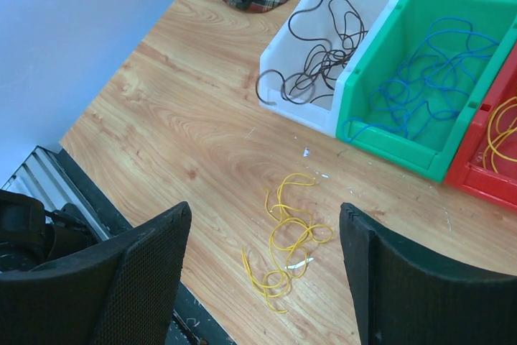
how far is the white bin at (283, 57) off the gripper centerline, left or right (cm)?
About 1.3 centimeters to the right.
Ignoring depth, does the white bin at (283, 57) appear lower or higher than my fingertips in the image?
In the image, the white bin at (283, 57) appears higher than the fingertips.
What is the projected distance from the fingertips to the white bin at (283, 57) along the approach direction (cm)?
28.8 centimeters or so.
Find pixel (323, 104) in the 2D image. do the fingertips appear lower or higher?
In the 2D image, the fingertips appear lower than pixel (323, 104).
